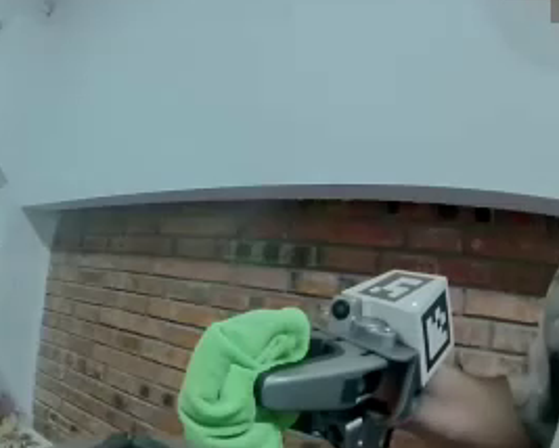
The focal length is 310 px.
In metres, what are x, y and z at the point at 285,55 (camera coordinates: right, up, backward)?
(0.036, 0.384, -0.740)

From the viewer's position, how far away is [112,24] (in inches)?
36.97

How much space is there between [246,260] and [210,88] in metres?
0.424

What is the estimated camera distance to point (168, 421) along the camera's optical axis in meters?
0.697

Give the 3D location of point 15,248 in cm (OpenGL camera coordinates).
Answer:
(-86.1, -5.7, -80.2)

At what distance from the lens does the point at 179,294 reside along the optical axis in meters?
0.782

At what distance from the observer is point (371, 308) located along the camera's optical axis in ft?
0.918

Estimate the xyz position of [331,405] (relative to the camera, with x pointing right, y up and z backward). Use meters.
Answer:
(0.044, -0.120, -0.209)

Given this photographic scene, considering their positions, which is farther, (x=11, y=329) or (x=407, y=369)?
(x=11, y=329)

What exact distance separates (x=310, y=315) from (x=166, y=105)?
616 millimetres

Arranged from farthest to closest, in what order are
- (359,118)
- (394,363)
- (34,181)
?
(34,181) → (359,118) → (394,363)

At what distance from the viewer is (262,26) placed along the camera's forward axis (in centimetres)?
77.5

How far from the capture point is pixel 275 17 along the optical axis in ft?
2.538

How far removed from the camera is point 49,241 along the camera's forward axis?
92.9 centimetres

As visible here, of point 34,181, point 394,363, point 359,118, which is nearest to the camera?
point 394,363

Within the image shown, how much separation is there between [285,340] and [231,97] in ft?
2.127

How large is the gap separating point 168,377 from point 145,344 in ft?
0.377

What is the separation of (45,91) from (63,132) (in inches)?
12.08

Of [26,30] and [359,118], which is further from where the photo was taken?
[26,30]

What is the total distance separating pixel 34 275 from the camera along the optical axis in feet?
2.827

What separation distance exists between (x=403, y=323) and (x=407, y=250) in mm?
488

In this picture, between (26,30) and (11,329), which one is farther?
(26,30)

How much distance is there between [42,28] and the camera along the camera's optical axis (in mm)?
1016
